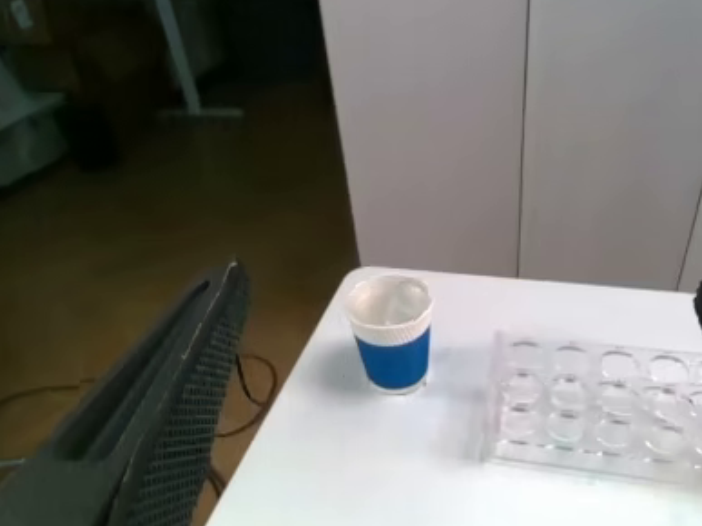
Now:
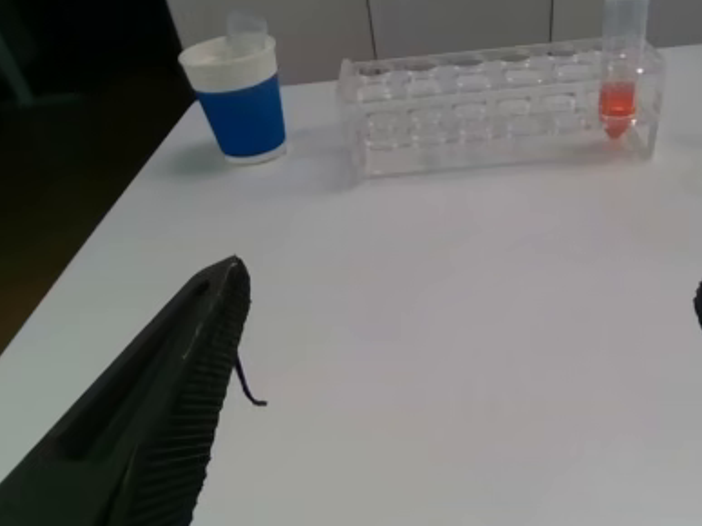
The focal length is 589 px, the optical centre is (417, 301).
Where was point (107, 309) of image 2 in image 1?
out of view
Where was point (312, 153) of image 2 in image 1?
[450, 390]
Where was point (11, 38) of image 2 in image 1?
[194, 53]
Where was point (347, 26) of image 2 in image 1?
[499, 139]
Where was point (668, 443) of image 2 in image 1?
out of view
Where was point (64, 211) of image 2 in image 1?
[209, 230]
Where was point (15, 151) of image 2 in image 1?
[178, 160]
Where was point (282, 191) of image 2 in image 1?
[413, 446]
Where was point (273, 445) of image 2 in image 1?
out of view
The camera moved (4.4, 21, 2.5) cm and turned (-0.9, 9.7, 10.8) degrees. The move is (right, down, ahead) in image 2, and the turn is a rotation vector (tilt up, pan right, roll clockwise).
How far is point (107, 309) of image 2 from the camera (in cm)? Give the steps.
Same point in image 1: out of view, so can't triangulate
Estimated depth ≈ 37.6 cm
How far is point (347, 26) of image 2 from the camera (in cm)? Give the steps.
Same point in image 1: (499, 139)
Lens distortion: small
With the camera's turn undone = (499, 139) rotated by (0.9, -9.7, -10.8) degrees = (367, 127)
Parallax in y = 127 - 26 = 101 px
Pixels from centre = 127 - 301 = -174 px
Depth = (focal length * move down - pixels from centre * move ahead) / parallax = (589 * 21 - (-174) * 2.5) / 101 = (12369 - (-435)) / 101 = 12804 / 101 = 126.8 cm
